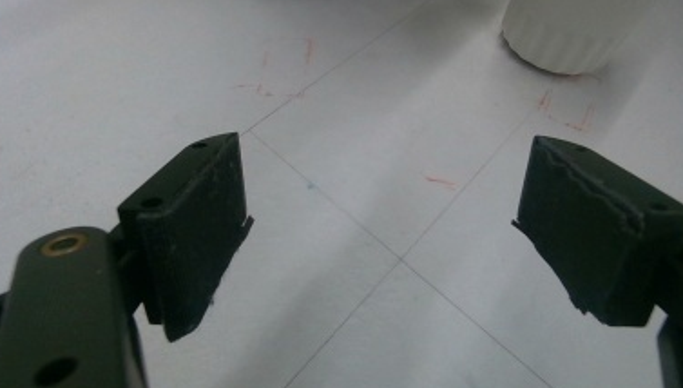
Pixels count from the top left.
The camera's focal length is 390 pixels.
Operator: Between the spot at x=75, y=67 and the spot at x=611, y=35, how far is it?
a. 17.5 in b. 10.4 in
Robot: b
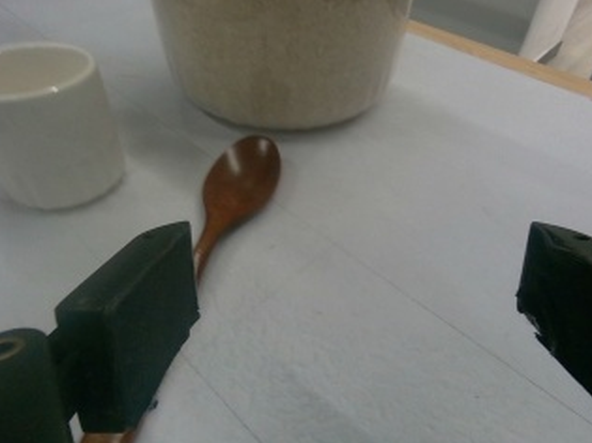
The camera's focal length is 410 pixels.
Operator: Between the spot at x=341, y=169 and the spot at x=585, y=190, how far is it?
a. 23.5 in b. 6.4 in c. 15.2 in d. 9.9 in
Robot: b
